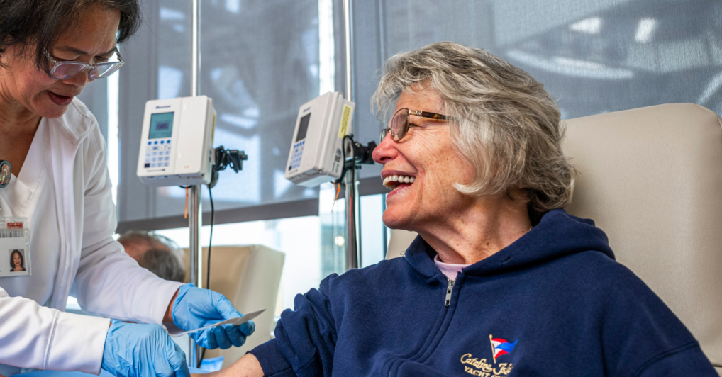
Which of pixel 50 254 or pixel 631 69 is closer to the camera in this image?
pixel 50 254

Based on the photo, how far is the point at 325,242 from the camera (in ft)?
7.84

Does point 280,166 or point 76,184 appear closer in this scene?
point 76,184

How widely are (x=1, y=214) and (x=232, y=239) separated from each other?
1.50 metres

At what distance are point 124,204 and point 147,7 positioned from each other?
1.19 m

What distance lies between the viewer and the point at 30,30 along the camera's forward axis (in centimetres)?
104

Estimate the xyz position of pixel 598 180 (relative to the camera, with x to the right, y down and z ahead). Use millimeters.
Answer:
(519, -18, 1092)

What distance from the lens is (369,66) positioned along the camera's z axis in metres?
2.21

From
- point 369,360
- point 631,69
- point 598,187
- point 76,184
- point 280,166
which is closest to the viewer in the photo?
point 369,360

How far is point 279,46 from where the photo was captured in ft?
8.32

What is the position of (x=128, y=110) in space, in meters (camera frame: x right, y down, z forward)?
(-1.44, -0.48, 3.08)

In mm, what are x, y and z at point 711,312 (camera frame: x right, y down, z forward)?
(659, 233, 938)

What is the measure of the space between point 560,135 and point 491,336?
0.49 metres

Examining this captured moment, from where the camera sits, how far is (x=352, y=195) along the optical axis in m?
1.82

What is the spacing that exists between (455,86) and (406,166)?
0.64 feet

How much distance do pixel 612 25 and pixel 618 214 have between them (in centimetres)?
92

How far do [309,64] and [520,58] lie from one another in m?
1.05

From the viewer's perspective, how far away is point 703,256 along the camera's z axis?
0.96 m

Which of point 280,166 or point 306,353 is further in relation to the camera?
point 280,166

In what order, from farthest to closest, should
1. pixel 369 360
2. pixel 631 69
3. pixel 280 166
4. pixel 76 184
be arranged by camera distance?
pixel 280 166
pixel 631 69
pixel 76 184
pixel 369 360

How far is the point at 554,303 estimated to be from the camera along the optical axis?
82 centimetres

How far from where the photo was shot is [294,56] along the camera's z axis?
249 cm

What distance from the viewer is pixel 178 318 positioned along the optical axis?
1319 millimetres
